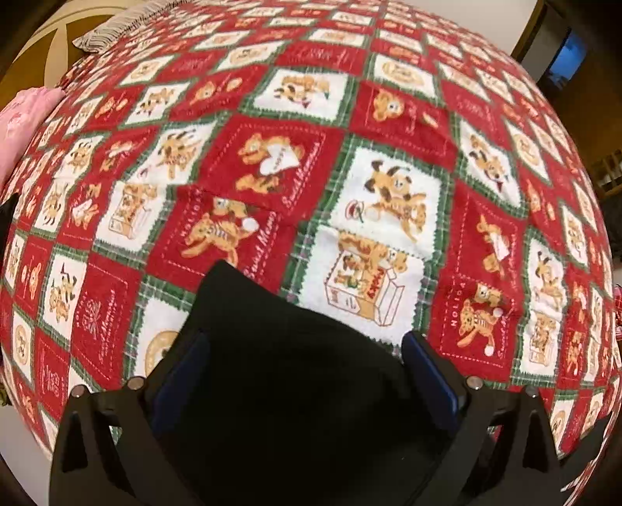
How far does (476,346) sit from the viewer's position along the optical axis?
0.129 m

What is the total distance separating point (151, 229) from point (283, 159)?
110mm

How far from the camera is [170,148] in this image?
172mm

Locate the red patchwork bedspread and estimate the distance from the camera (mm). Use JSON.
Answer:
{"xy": [388, 194], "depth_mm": 153}

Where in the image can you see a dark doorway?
(563, 58)

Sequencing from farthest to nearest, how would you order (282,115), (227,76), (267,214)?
(227,76)
(282,115)
(267,214)

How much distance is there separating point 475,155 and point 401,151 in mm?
87

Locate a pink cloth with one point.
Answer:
(19, 116)

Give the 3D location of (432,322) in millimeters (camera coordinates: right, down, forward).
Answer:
(82, 36, 134)

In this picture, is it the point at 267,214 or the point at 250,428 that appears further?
the point at 267,214

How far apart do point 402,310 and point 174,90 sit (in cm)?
33.5

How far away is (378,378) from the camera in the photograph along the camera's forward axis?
0.121 m

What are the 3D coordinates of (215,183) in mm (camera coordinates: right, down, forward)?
(-63, -59, 155)

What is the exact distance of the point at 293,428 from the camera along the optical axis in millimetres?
113

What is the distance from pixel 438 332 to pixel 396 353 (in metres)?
0.033

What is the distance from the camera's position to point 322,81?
0.592ft

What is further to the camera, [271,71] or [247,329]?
[271,71]

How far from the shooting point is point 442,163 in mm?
160

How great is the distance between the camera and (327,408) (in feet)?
0.382

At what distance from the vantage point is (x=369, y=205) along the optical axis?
151mm

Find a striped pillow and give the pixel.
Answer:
(104, 30)
